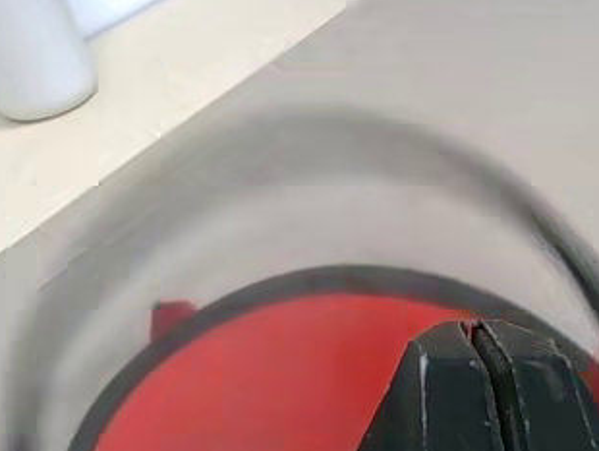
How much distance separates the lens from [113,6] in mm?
691

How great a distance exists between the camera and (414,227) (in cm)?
34.5

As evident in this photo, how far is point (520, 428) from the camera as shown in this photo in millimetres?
67

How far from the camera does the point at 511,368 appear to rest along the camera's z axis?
74 millimetres

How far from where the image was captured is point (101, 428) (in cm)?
24.8

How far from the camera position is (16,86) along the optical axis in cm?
54.9

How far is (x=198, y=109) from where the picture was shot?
51.8cm

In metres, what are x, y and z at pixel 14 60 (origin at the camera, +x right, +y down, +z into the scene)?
(-0.184, -0.106, 0.538)

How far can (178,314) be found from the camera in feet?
1.018

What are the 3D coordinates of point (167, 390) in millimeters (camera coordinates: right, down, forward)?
(-42, 53, 251)

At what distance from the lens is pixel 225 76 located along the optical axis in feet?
1.830

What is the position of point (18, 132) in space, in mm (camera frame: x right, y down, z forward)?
(-185, -61, 547)
